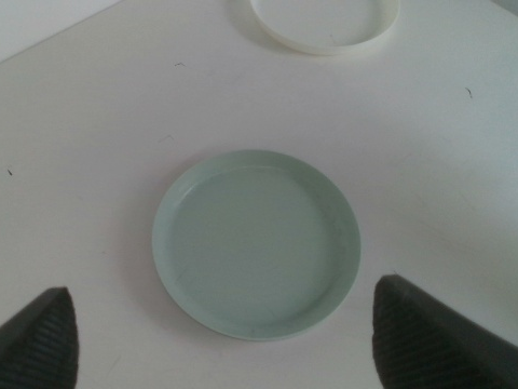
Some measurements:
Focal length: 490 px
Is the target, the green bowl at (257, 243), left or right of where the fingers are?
right

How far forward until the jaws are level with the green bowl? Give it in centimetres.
about 31.9 centimeters

